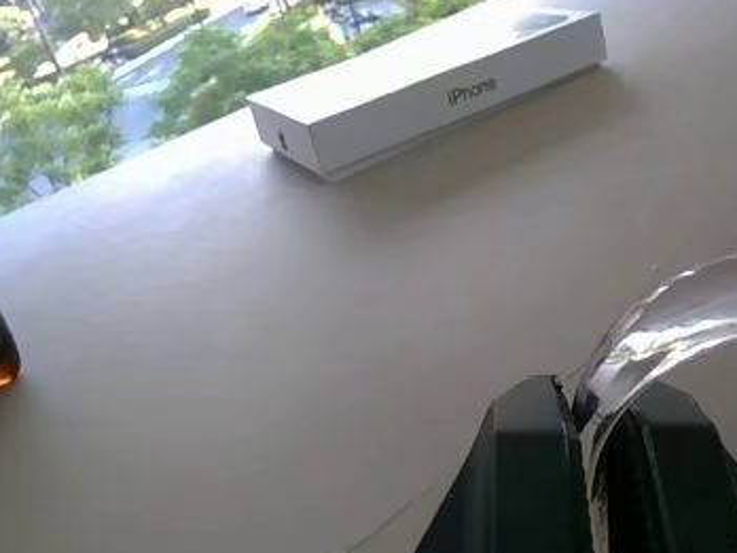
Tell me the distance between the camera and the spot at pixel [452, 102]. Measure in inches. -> The camera is 16.5 in from the spot at pixel [452, 102].
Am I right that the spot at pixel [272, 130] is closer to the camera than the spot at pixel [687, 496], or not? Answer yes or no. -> No.
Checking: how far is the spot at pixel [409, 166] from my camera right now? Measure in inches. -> 15.3 in or so.
